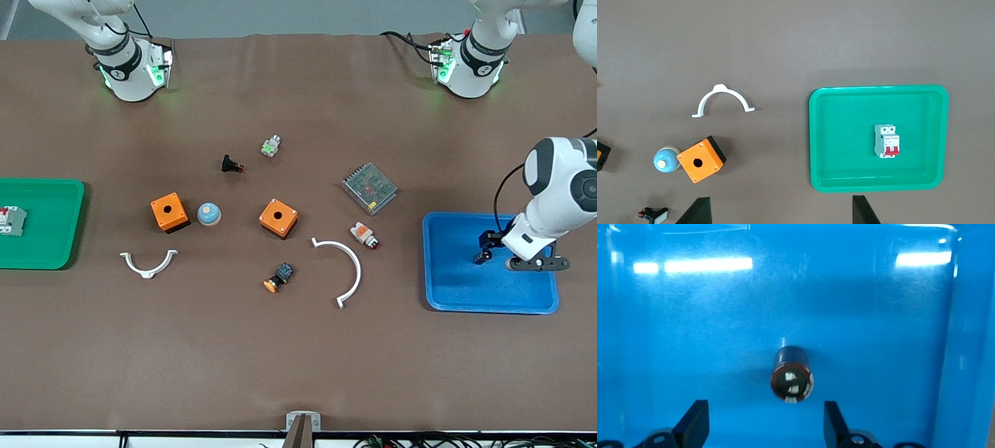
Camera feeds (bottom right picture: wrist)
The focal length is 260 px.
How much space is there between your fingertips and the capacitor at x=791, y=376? 3.3 cm.
